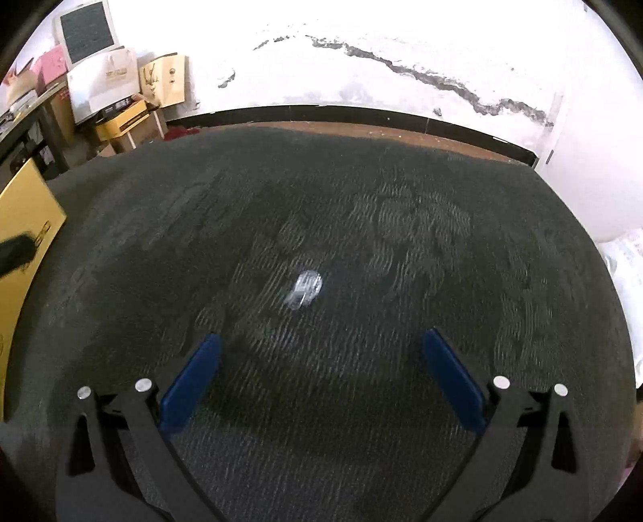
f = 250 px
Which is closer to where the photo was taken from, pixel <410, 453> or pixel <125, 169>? pixel <410, 453>
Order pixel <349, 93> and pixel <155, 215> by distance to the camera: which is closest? pixel <155, 215>
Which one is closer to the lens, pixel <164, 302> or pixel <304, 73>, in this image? pixel <164, 302>
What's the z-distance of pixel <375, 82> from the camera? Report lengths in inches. 40.7
